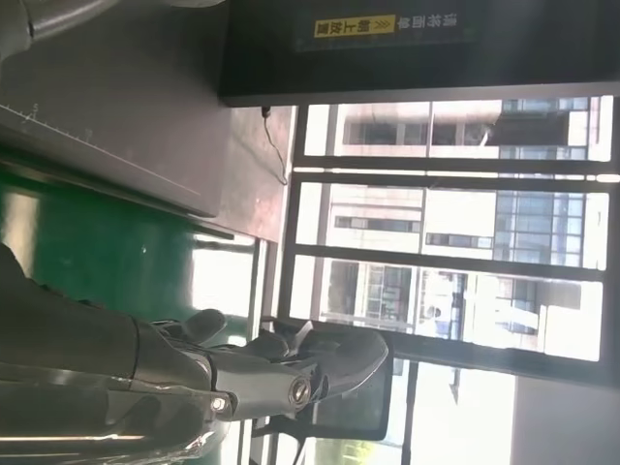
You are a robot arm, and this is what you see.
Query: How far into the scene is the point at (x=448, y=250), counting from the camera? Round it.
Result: 1.60m
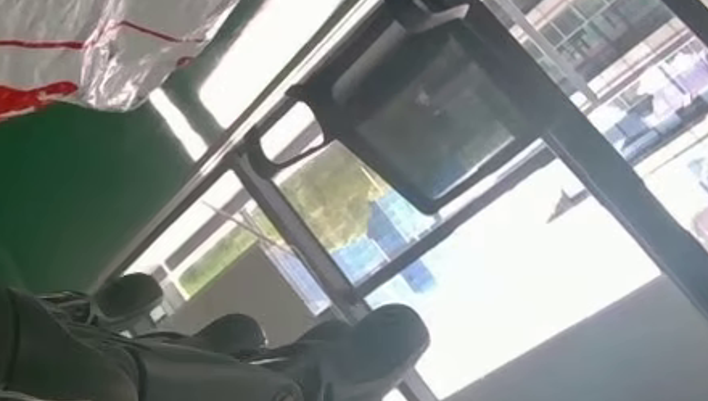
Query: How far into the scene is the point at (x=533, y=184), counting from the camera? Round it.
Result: 1.64m
